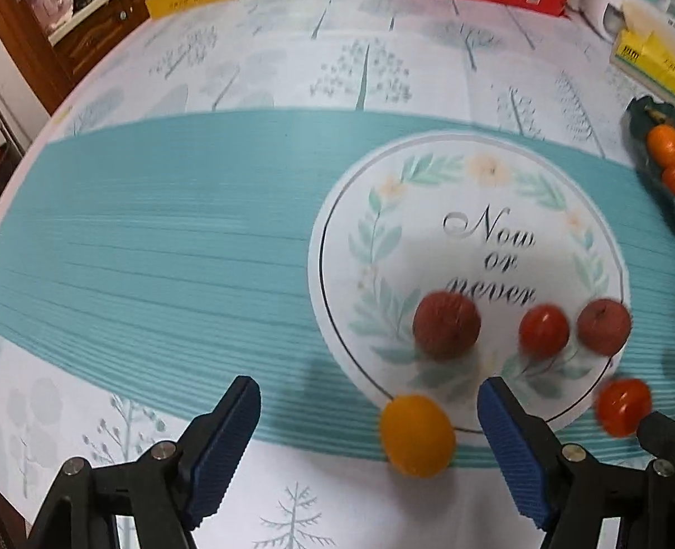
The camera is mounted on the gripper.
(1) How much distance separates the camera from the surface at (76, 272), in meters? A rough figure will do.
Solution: 0.20 m.
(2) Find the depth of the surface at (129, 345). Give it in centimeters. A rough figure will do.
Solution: 17 cm.
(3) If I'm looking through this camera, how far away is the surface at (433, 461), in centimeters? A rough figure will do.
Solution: 12 cm.
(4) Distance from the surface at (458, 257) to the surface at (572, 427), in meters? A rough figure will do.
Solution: 0.11 m.
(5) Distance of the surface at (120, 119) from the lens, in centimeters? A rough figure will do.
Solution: 28 cm.
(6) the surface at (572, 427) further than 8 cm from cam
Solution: Yes.
